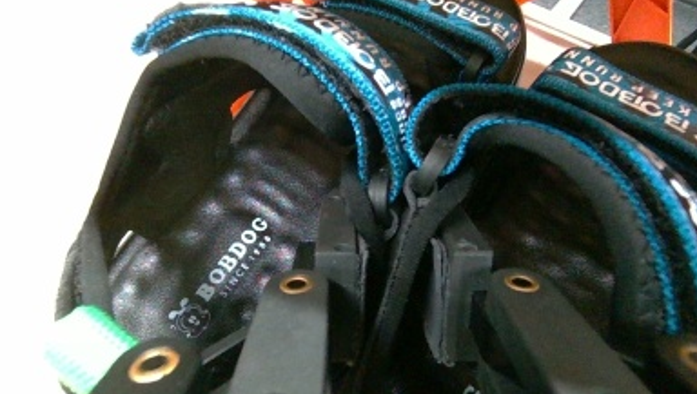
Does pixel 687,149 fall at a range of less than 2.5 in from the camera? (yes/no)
No

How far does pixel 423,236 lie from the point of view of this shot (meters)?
0.082 m

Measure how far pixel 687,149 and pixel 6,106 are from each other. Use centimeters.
29.7 cm

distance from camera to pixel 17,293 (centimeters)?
16.7 cm

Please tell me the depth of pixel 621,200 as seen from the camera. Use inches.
3.0 in

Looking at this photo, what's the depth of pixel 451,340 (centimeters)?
7.5 cm

